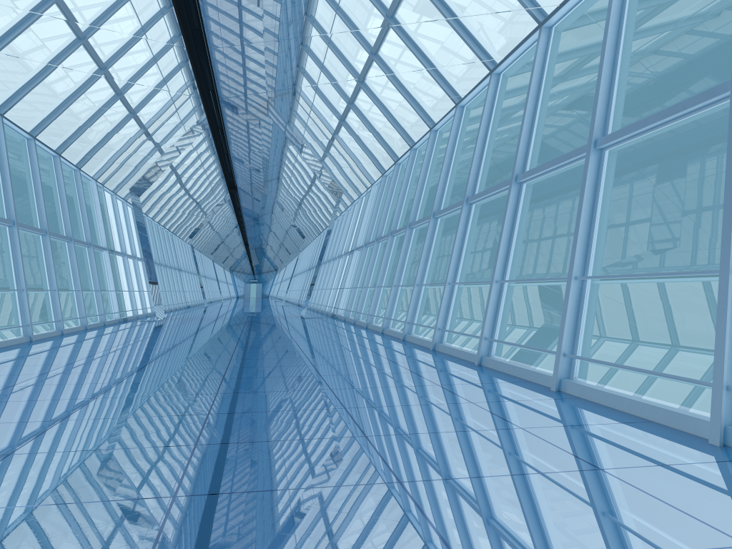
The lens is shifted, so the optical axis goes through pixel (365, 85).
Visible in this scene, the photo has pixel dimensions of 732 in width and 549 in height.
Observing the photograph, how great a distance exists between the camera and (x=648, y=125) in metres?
5.24

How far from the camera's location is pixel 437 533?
2.21 m

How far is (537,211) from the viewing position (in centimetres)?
3177

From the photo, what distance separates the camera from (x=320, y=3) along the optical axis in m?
6.55

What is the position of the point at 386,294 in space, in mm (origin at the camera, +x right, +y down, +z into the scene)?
(865, 8874, 25700)

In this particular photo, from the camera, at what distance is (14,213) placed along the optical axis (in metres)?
12.3

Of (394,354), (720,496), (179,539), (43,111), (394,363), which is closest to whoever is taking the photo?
(179,539)

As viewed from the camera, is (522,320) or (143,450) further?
(522,320)

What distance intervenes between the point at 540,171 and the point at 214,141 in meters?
6.60

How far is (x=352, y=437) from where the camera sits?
3673 mm

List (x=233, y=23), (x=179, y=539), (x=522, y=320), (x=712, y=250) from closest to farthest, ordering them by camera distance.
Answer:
1. (x=179, y=539)
2. (x=233, y=23)
3. (x=522, y=320)
4. (x=712, y=250)

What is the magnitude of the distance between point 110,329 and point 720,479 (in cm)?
1520

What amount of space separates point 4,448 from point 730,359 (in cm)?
428

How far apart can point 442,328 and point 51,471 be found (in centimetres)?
688

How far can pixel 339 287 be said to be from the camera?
2101 centimetres

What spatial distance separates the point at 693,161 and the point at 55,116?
4108 centimetres

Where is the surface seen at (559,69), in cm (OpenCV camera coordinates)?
(1283, -107, 4014)

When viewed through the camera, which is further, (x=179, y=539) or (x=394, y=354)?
(x=394, y=354)

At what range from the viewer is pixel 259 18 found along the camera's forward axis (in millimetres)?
6616

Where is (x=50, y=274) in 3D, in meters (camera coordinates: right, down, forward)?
(-7.22, 4.31, 13.85)

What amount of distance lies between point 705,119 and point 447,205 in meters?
25.5

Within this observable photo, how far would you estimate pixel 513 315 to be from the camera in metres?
27.4
